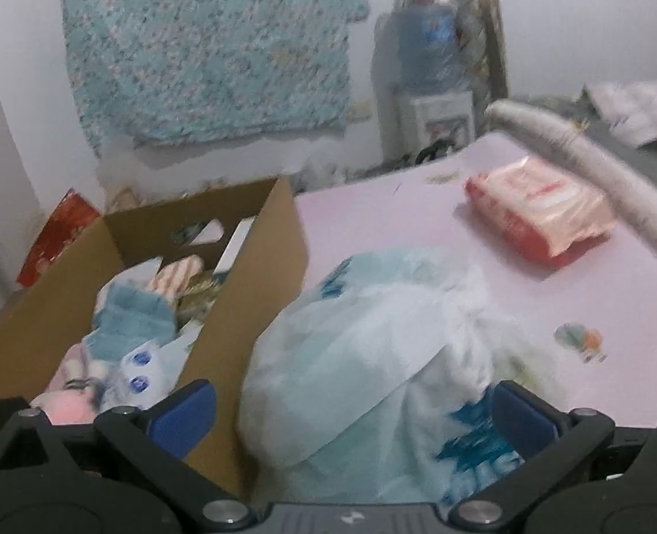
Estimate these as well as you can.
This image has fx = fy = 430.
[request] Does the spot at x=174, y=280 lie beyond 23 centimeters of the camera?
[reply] Yes.
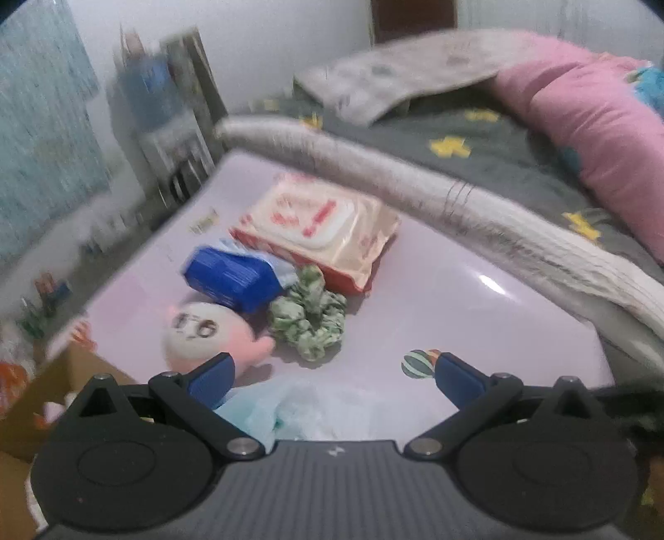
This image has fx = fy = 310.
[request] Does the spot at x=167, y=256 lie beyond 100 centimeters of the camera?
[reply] No.
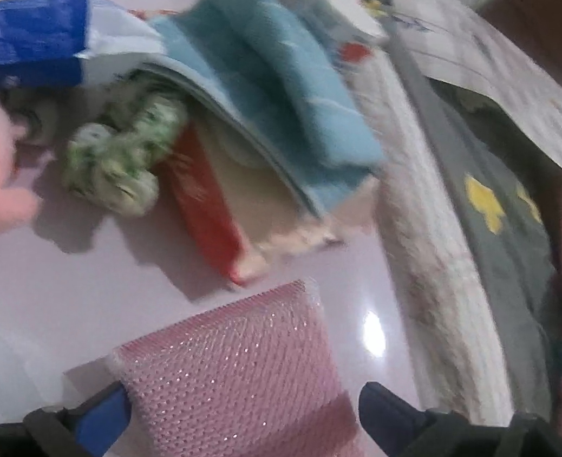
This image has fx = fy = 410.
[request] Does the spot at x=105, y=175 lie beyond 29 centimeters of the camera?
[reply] No.
